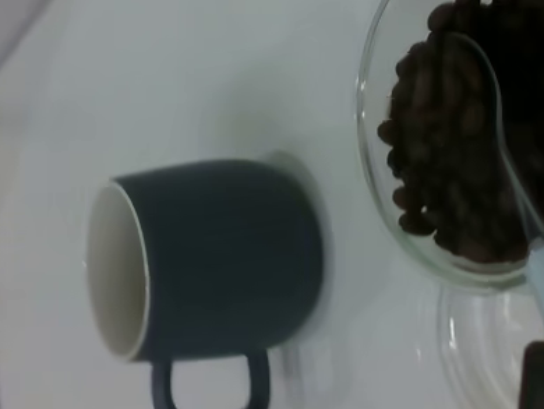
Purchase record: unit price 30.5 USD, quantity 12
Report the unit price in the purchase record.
30.5 USD
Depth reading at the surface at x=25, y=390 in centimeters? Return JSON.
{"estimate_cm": 83.9}
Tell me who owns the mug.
I can't tell from the photo who owns the mug.
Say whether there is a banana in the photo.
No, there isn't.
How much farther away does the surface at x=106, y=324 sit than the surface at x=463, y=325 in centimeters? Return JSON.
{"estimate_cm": 8.1}
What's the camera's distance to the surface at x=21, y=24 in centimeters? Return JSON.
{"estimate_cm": 75.6}
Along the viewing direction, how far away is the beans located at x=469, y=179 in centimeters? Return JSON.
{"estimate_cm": 21.7}
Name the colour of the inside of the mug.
The inside of the mug is white.
